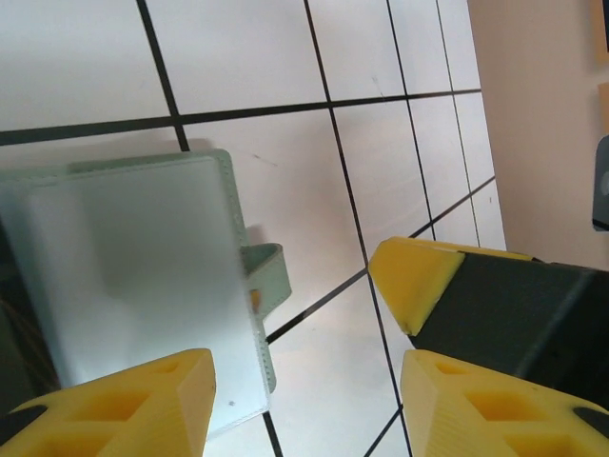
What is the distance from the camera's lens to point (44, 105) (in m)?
0.112

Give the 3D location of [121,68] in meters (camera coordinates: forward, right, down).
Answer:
(0.129, -0.063, -0.056)

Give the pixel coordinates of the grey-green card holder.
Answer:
(144, 276)

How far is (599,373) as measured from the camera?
0.348 feet

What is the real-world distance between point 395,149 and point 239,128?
13.9 centimetres

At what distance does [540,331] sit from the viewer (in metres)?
0.109

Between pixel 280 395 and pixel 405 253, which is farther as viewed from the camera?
pixel 280 395

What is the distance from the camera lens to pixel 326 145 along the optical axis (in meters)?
0.210

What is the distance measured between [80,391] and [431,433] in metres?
0.069

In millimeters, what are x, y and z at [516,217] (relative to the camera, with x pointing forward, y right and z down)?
(486, 278, -17)

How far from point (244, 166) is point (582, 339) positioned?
0.444 ft

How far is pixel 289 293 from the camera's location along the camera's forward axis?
17.8 cm

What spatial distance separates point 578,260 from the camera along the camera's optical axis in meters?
0.467

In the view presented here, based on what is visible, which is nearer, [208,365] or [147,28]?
[208,365]

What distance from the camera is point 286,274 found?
0.571ft

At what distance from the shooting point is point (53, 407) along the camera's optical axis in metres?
0.065

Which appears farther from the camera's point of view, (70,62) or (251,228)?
(251,228)

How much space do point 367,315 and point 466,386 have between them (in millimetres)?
158
